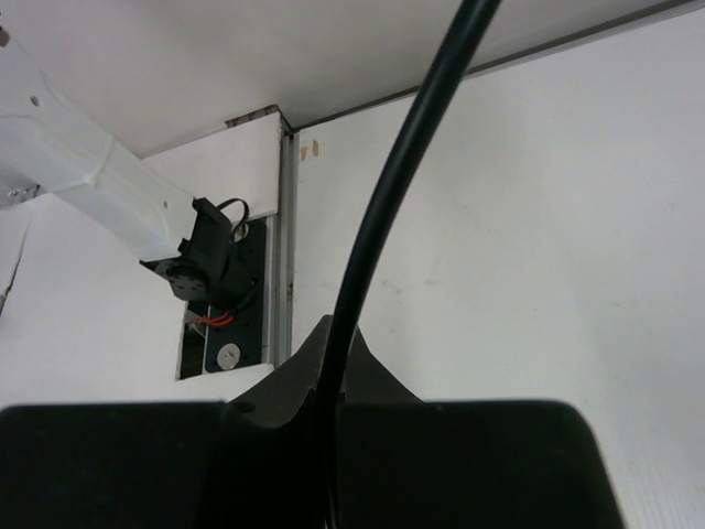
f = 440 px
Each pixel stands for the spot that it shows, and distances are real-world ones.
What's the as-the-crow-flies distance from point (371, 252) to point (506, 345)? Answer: 36 cm.
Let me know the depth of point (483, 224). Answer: 46 cm.
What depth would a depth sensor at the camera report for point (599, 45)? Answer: 51 cm.
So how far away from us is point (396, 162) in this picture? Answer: 7 cm.
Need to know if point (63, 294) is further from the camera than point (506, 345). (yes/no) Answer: Yes.
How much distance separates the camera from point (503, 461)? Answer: 3 cm.
